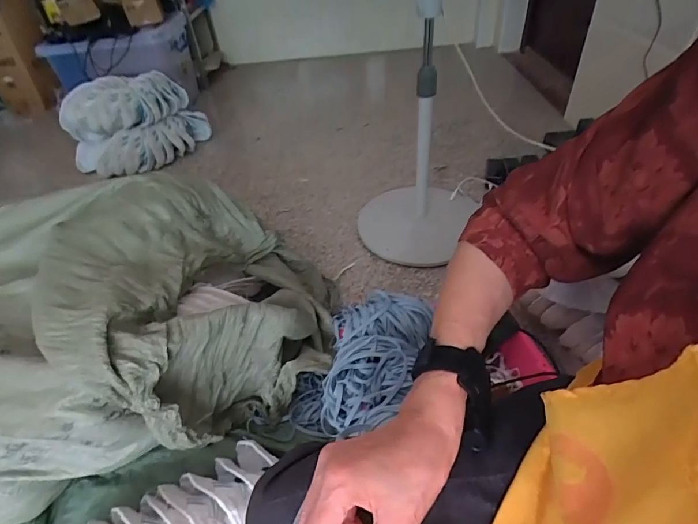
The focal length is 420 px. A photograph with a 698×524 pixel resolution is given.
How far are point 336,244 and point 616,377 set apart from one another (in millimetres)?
1124

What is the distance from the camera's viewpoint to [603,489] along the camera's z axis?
0.233 metres

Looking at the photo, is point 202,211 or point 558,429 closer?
point 558,429

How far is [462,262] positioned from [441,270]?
0.874 m

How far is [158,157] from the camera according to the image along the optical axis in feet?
5.343

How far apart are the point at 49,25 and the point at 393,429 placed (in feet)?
6.980

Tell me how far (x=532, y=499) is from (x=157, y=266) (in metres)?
0.722

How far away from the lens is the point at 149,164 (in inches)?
64.54

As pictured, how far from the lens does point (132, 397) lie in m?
0.617

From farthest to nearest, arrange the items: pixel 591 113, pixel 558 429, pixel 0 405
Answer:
pixel 591 113 > pixel 0 405 > pixel 558 429

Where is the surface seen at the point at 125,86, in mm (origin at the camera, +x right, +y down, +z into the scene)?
(-812, -636, 1514)

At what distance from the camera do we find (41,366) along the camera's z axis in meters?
0.617

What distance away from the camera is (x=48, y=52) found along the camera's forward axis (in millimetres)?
1603

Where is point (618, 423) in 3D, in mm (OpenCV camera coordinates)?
(153, 91, 236)

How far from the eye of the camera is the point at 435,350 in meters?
0.340

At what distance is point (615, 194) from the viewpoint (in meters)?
0.287

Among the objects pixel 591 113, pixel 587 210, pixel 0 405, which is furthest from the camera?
pixel 591 113

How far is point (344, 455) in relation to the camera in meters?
0.294

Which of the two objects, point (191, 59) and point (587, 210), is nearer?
point (587, 210)

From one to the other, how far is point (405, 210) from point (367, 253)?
0.261 m

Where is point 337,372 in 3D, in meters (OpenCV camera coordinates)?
(-0.021, 0.207, 0.782)

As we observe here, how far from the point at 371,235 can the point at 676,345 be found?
117.5 cm
